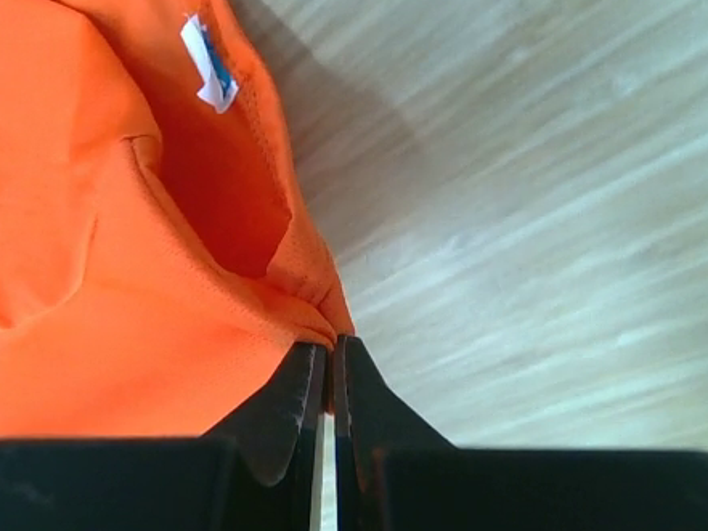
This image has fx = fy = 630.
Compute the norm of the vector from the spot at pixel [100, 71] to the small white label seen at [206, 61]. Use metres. Approximately 0.041 metres.
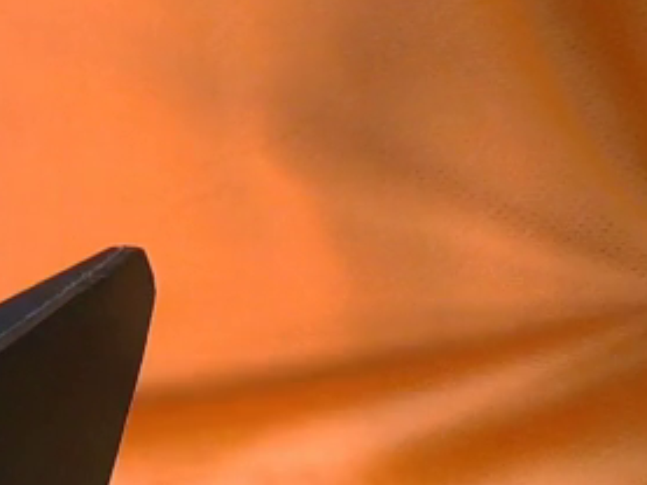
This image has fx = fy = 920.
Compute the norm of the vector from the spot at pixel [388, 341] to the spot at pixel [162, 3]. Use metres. Approximately 0.082 metres.
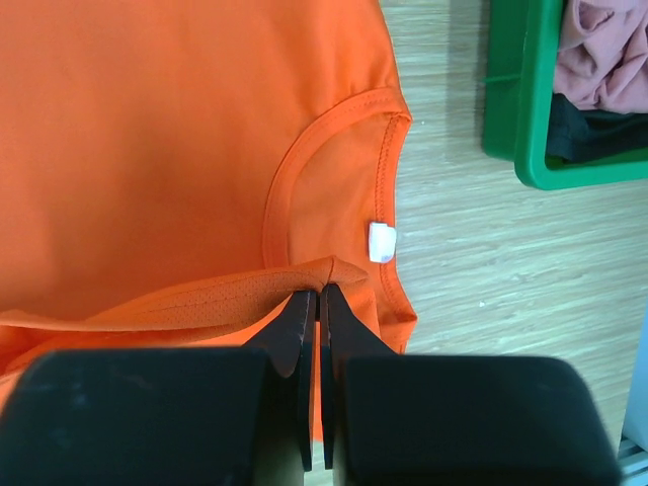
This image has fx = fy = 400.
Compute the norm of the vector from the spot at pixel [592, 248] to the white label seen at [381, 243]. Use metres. Approximately 0.199 metres.
